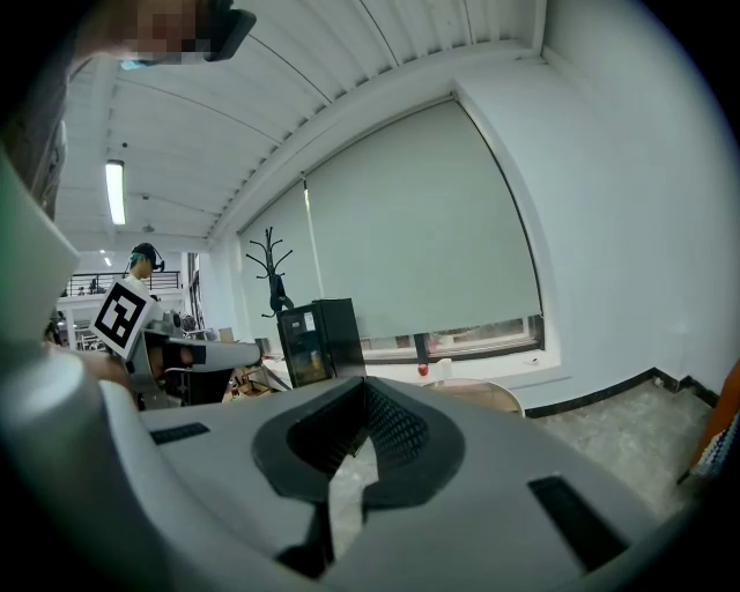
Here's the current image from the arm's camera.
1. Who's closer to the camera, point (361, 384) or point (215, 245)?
Point (361, 384).
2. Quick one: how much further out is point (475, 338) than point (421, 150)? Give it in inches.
Approx. 8.9 inches.
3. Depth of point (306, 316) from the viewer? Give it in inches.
Approx. 38.8 inches.
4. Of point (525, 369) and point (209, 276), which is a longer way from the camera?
Point (209, 276).
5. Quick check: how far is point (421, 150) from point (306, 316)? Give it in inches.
Approx. 59.2 inches.
